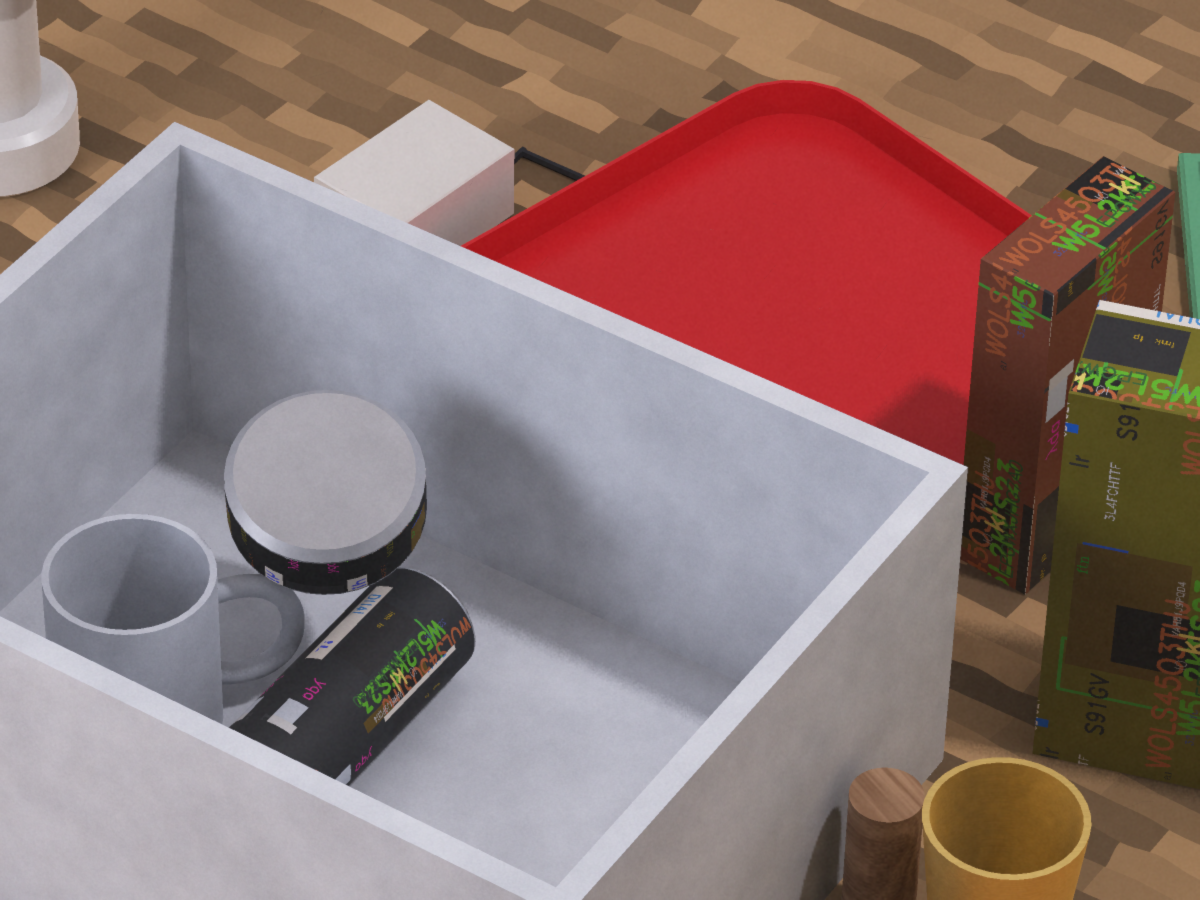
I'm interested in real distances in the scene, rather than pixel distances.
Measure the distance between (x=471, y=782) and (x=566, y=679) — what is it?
0.075 m

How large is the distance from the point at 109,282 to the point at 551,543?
0.223 metres

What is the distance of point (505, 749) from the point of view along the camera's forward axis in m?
2.312

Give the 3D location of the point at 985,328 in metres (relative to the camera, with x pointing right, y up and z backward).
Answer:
(0.165, 0.052, -2.313)

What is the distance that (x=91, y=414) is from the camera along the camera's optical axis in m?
2.372

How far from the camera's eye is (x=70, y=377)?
2.343 m

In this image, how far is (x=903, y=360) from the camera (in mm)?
2503

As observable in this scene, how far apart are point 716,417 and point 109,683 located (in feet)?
0.991

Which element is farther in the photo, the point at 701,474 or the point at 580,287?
the point at 580,287

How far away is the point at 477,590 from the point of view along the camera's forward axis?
2.384 meters

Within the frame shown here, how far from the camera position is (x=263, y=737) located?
7.351 ft

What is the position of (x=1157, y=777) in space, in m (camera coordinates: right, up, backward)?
(0.238, -0.140, -2.307)

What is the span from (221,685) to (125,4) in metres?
0.511

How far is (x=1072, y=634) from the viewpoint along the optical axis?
7.433 ft

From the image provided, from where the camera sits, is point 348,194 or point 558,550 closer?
point 558,550

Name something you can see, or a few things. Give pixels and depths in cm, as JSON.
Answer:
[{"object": "box", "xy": [1042, 352], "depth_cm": 229.8}]

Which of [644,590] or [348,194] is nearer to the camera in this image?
[644,590]

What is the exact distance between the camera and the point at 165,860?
84.29 inches
